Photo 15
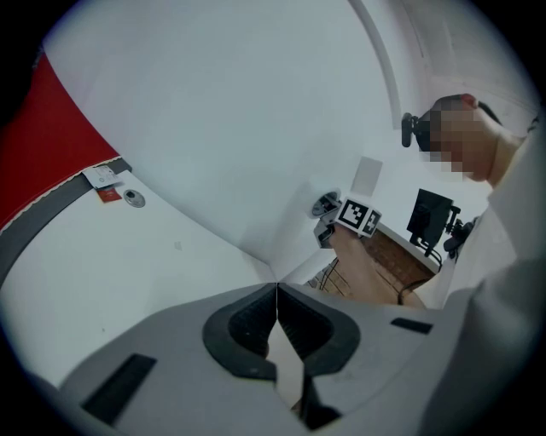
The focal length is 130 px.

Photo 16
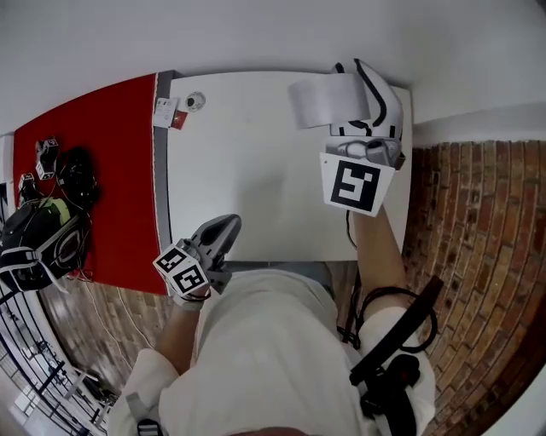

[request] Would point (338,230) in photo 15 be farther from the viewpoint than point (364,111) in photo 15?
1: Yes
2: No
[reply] 2
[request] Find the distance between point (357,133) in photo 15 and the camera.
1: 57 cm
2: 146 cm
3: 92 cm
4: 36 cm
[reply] 1
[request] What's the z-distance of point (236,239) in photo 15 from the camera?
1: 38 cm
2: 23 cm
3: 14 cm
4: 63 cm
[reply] 4
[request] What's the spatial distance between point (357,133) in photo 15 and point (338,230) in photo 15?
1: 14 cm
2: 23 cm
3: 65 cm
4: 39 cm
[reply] 3
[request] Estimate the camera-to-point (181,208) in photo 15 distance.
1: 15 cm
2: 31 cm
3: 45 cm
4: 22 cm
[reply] 3
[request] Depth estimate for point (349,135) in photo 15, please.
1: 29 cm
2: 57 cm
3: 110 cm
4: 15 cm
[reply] 2
